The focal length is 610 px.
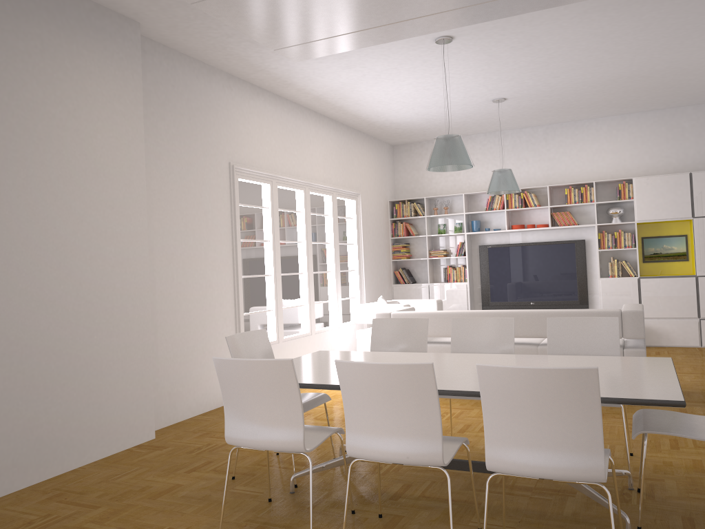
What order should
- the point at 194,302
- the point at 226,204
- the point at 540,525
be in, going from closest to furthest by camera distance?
1. the point at 540,525
2. the point at 194,302
3. the point at 226,204

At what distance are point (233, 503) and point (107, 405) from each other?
1.63 meters

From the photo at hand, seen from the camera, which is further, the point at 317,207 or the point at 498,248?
the point at 498,248

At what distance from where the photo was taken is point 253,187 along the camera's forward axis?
700 centimetres

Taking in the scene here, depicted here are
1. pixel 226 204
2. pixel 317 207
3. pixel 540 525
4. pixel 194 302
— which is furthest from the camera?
pixel 317 207

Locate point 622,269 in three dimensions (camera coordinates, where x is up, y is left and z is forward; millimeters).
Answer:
(-273, -4104, 9295)

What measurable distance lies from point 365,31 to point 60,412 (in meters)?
3.77

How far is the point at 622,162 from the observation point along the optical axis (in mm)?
9386

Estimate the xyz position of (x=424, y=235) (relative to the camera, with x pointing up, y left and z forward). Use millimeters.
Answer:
(287, -1254, 10641)

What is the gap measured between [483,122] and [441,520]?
729cm

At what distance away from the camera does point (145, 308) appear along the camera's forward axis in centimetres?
506

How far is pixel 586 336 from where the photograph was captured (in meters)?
4.25

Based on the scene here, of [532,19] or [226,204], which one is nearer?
[532,19]

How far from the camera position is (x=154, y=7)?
4.90m

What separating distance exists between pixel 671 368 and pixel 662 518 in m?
0.77

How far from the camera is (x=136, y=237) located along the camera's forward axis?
5.01 m

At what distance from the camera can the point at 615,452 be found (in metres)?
4.18

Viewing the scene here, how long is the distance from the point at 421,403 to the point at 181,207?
3.81 m

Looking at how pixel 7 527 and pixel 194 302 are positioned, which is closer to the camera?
pixel 7 527

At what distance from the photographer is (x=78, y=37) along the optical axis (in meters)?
4.59

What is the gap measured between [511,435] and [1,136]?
362cm

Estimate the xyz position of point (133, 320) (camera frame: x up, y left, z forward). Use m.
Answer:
(-0.56, 1.77, 4.93)

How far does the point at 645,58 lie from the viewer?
6.71 m
